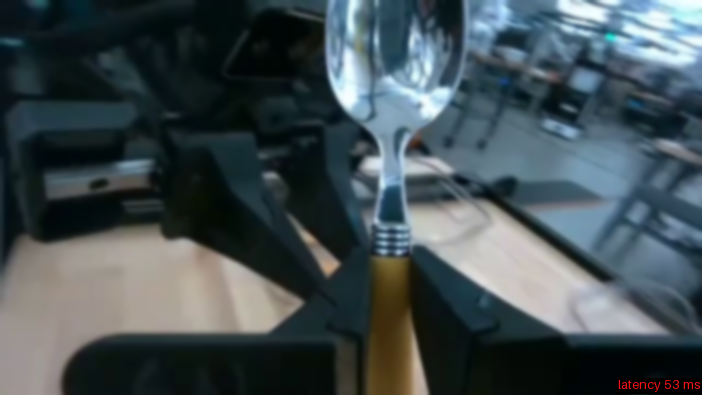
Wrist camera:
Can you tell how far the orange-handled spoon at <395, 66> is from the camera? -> 0.3 feet.
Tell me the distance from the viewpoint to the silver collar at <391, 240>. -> 0.3 feet.
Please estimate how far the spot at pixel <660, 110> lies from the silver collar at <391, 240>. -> 17.6 feet.
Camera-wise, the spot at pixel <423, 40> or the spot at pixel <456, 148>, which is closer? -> The spot at pixel <423, 40>.
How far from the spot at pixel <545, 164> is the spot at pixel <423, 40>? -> 14.2 feet.
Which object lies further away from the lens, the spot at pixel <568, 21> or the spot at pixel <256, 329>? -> The spot at pixel <568, 21>.
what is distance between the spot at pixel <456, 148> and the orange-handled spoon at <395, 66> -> 12.2 feet.
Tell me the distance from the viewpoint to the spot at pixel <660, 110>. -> 13.2 feet.
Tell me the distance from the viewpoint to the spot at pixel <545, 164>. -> 12.7 feet.
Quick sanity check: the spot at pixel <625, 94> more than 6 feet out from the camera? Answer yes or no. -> Yes.
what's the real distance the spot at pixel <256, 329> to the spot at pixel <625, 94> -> 17.5 feet.
